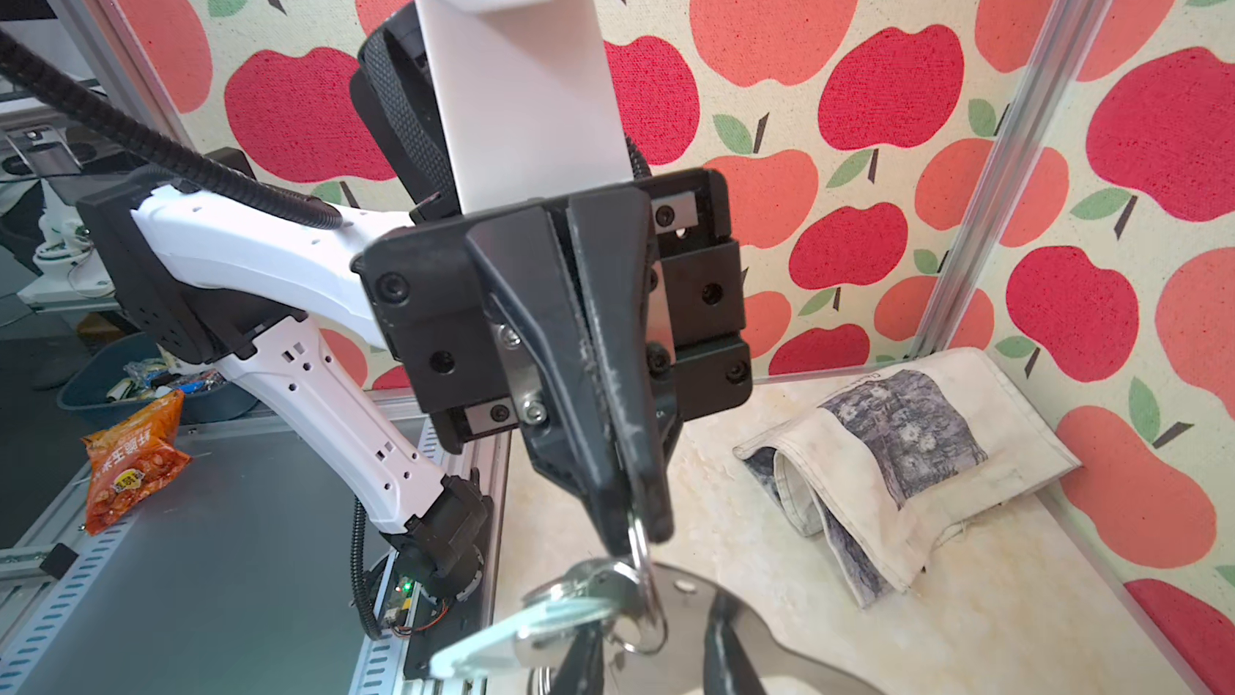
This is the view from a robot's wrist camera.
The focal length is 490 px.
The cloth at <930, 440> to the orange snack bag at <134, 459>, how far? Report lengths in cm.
That's roughly 101.9 centimetres.

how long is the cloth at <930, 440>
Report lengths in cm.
Estimated 34.8 centimetres.

